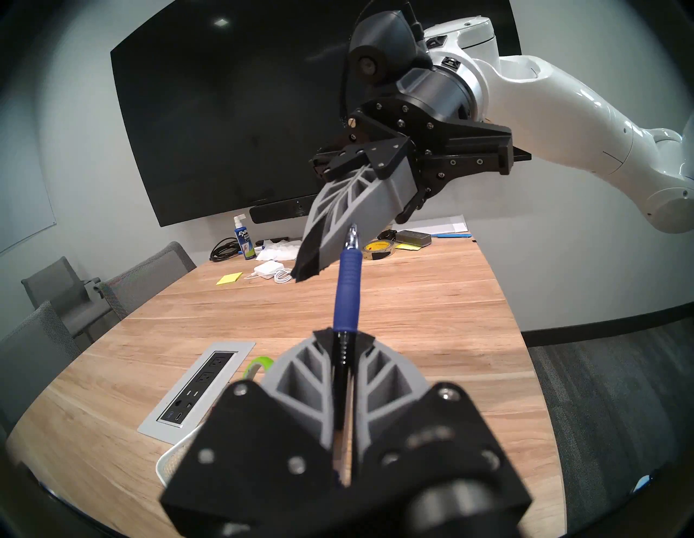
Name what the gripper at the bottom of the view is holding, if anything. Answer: A blue and black pen
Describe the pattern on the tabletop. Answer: The tabletop has a light brown wood grain pattern with streaks running along it.
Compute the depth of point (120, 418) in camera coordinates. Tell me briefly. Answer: Maybe 39.9 cm.
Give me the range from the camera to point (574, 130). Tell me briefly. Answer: Around 20.3 cm.
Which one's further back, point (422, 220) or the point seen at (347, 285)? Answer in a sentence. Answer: Point (422, 220) is the farther one.
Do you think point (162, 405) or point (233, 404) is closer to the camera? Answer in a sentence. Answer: Point (233, 404) is in front.
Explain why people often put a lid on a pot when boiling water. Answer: A lid traps heat and steam, so the water comes to a boil faster.
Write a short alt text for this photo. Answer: A robot gripper holds a blue and black pen above a wooden table in a meeting room, with a second robot arm reaching in.
